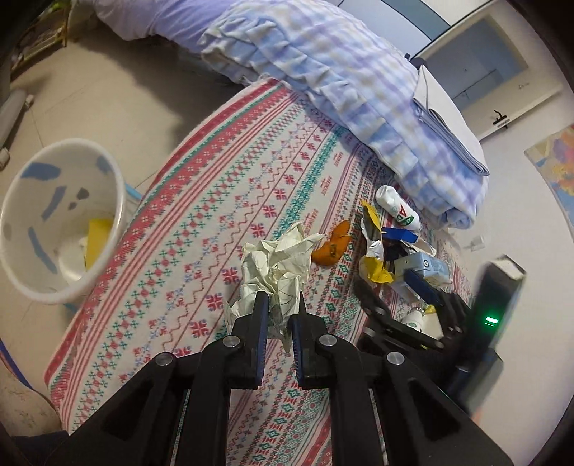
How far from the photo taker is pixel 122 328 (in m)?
0.148

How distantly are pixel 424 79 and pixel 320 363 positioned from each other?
558 millimetres

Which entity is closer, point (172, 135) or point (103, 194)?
point (103, 194)

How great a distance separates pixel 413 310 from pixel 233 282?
0.971ft

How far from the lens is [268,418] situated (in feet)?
0.586

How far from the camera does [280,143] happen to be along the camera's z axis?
29.3 centimetres

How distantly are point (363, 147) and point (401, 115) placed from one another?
0.099 meters

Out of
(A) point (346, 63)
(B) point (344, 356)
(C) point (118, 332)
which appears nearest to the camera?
(B) point (344, 356)

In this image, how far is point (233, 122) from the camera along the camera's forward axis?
26.8 centimetres

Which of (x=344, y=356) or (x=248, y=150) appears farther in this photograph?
(x=248, y=150)

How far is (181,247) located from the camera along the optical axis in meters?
0.196

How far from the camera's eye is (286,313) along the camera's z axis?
105 mm

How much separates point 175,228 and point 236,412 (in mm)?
188

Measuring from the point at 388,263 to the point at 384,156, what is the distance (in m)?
0.181

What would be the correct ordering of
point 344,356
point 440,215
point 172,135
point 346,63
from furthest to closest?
point 172,135
point 440,215
point 346,63
point 344,356

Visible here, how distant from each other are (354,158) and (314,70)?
17.8cm

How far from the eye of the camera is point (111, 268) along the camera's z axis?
161 mm

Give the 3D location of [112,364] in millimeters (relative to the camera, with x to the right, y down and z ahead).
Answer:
(-145, 104, 132)

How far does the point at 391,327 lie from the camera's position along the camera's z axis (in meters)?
0.160

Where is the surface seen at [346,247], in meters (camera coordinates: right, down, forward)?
(0.082, 0.005, 0.274)

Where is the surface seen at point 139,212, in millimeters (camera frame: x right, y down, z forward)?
(-137, -30, 188)

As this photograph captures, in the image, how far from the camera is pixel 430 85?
0.310m

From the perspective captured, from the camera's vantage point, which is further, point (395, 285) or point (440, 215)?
point (440, 215)
